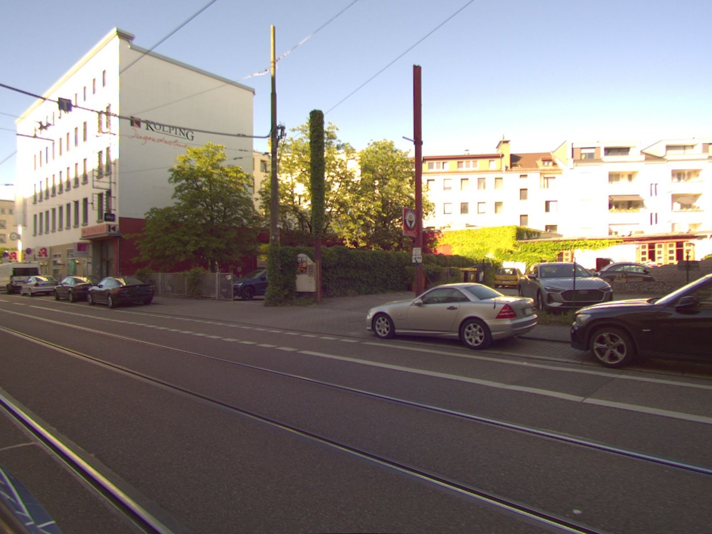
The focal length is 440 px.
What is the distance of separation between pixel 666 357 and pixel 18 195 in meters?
57.9

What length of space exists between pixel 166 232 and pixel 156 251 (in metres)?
5.39

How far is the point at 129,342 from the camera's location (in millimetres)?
10054

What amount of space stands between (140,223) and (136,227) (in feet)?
1.41

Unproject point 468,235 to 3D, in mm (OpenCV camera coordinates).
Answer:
(10325, -2816, 40465)

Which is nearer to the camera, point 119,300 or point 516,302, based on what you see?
point 516,302

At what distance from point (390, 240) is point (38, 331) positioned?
31.0 metres

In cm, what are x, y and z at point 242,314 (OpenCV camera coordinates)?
(-424, 174, 1674)

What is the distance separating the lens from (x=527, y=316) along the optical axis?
896cm

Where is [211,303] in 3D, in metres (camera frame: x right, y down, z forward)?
(-7.14, 1.75, 22.11)

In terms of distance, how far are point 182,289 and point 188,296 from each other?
0.79 metres

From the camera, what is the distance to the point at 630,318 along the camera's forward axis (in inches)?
275

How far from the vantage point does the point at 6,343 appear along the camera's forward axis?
32.6 ft

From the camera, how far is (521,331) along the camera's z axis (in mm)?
8631

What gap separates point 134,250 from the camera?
31.8 m

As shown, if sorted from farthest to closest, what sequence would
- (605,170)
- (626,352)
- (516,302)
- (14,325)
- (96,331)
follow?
(605,170) > (14,325) > (96,331) > (516,302) > (626,352)

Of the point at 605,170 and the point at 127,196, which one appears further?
the point at 605,170

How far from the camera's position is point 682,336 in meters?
6.50

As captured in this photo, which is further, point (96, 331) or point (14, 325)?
point (14, 325)

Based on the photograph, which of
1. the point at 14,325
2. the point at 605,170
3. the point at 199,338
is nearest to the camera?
the point at 199,338

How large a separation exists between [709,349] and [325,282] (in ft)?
51.2

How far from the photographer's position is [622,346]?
7.22 meters

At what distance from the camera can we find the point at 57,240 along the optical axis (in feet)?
132
